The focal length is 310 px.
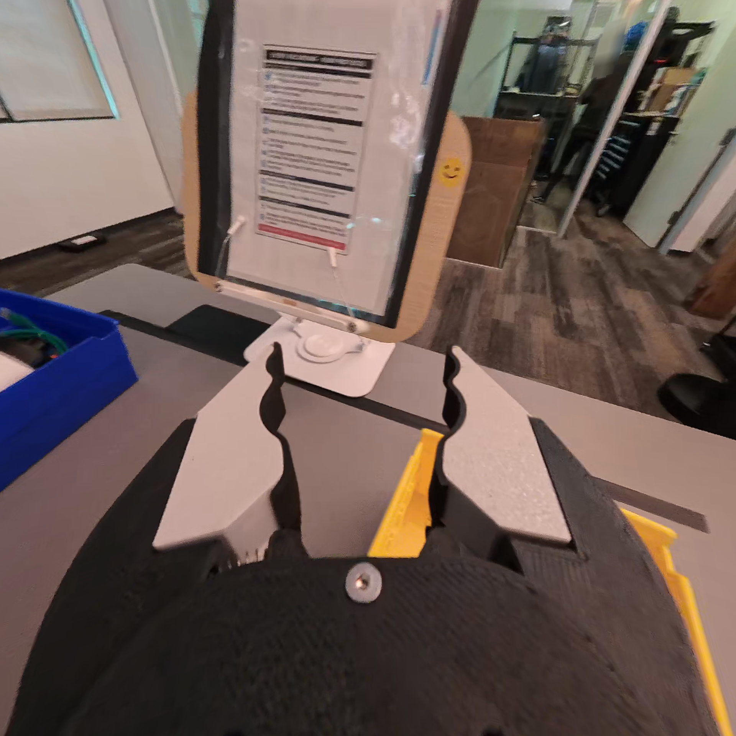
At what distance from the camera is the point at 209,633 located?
0.147 feet

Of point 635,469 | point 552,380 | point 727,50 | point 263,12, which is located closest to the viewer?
point 263,12

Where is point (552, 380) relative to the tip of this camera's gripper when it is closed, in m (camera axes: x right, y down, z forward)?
(0.950, 0.077, 1.431)

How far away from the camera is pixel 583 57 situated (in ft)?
10.923

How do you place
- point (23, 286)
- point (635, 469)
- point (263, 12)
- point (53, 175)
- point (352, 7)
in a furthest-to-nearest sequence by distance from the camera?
point (53, 175), point (23, 286), point (635, 469), point (263, 12), point (352, 7)

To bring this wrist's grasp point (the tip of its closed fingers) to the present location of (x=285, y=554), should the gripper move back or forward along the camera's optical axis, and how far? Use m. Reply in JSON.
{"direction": "back", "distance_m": 0.096}

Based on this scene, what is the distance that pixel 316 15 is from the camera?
29.0 cm

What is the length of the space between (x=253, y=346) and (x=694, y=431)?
70.2 cm

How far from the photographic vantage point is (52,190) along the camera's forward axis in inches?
87.32

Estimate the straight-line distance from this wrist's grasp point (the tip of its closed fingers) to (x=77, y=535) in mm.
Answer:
371

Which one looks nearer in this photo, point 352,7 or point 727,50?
point 352,7

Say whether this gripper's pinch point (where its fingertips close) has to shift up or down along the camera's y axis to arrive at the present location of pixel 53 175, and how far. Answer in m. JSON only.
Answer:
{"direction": "up", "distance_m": 1.359}

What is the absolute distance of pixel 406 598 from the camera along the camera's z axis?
0.158 ft

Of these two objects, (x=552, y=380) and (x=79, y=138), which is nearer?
(x=552, y=380)

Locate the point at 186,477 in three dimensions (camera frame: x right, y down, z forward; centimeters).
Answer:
(-4.2, 2.6, 7.2)

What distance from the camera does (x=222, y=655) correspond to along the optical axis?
1.69 inches

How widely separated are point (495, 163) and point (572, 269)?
1.168m

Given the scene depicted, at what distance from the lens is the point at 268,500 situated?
68mm

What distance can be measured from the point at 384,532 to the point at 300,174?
1.188ft

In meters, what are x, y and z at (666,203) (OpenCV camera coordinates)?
(3.031, -1.671, 3.141)

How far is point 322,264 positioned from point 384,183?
0.108 metres

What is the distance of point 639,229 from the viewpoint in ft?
11.359

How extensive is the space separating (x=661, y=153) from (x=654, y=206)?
656 mm

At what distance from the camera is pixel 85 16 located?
213.2 cm

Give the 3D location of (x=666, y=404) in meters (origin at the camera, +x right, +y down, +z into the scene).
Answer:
(1.433, 0.174, 1.481)

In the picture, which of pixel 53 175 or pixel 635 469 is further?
pixel 53 175

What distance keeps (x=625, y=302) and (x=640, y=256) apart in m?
1.181
